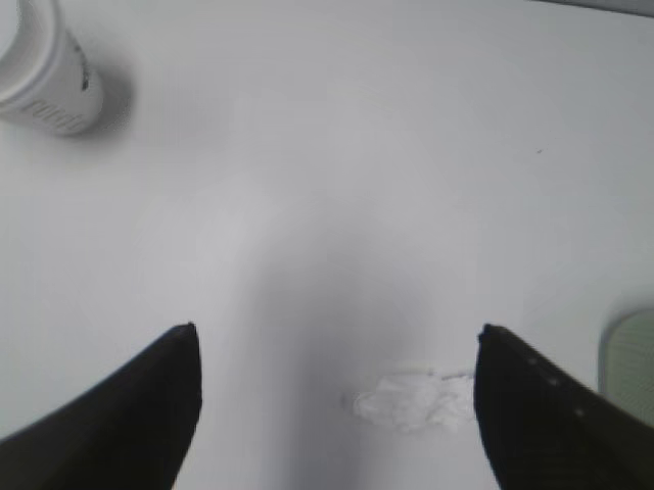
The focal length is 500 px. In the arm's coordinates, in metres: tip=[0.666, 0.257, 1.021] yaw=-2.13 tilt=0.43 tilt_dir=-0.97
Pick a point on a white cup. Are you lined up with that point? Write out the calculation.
White cup: at (41, 66)
Where the gripper would land: (272, 286)
Offset right in the picture ≈ -0.122 m
Offset up in the picture ≈ 0.118 m
Picture right, in the arm's axes = (cos(yaw), sin(yaw)) = (cos(-2.13), sin(-2.13)) = (-0.531, -0.848)
Picture up, in the arm's axes = (-sin(yaw), cos(yaw)) = (0.848, -0.531)
Move = offset right × picture right + offset up × picture up = -0.122 × (-0.531, -0.848) + 0.118 × (0.848, -0.531) = (0.165, 0.041) m
New position = tip + move = (0.666, 0.257) + (0.165, 0.041) = (0.831, 0.298) m
Distance to move = √(0.165² + 0.041²) = 0.170 m
Lined up (within 0.02 m)? 0.170 ≥ 0.02, so no
